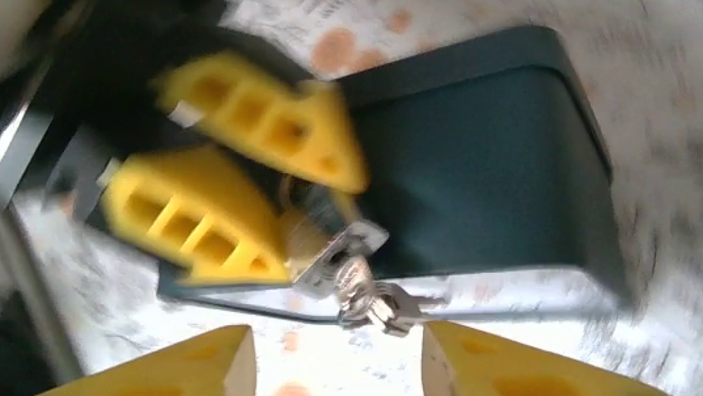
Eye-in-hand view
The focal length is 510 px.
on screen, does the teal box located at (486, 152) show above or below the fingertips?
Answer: Above
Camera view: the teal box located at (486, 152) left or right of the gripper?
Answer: Right
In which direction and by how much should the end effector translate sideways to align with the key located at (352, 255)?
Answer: 0.2 inches right
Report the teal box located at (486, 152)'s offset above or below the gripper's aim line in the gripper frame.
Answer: 0.4 inches up
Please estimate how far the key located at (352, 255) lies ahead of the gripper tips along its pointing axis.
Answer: 2.0 inches
